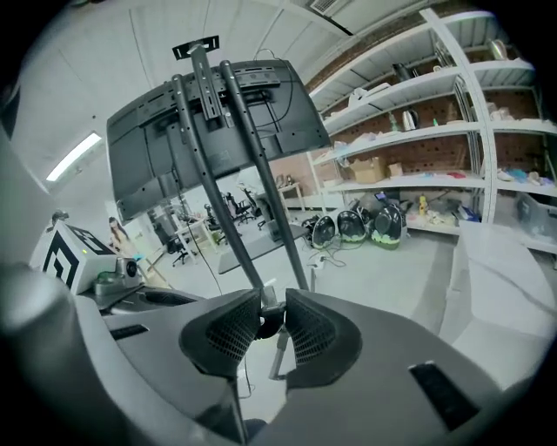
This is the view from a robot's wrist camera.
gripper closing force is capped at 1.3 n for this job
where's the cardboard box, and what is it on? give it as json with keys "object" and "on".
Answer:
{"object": "cardboard box", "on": "white shelf"}
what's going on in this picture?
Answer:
it's a fisheye view from a gripper in a bright workshop or office, with the back of a big display on a stand, white shelving along a brick wall and some office chairs in the background.
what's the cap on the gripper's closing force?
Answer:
the closing force is capped at 1.3 n.
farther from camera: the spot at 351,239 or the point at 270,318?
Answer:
spot at 351,239
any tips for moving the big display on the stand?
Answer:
push it slowly and keep it upright
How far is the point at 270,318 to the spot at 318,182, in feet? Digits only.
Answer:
6.8
